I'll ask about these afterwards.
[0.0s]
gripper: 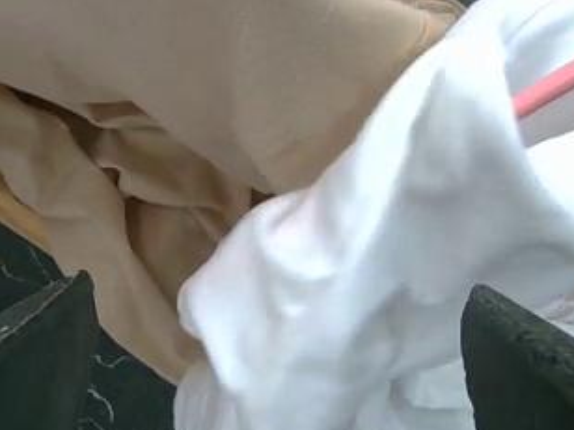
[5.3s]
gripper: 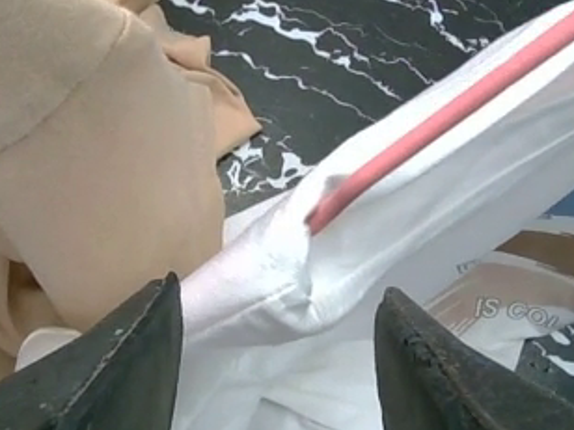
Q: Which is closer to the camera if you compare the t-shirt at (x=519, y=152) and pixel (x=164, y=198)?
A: t-shirt at (x=519, y=152)
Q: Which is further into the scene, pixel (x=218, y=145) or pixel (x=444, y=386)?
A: pixel (x=218, y=145)
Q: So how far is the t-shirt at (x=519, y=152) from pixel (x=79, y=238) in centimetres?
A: 11.8
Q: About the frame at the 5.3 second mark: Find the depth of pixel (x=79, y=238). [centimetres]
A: 20.0
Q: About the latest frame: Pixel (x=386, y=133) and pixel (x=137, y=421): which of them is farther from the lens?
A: pixel (x=386, y=133)
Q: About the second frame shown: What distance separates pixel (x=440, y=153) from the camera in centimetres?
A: 15.4
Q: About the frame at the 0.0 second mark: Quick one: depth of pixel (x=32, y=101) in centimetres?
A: 38.8
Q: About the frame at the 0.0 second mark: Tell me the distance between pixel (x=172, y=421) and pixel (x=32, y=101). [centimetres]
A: 21.1
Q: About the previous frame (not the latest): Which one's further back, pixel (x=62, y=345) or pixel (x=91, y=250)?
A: pixel (x=91, y=250)
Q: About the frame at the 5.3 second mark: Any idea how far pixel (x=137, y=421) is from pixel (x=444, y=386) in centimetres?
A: 4.4
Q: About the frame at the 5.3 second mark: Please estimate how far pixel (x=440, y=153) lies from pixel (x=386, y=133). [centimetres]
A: 1.2
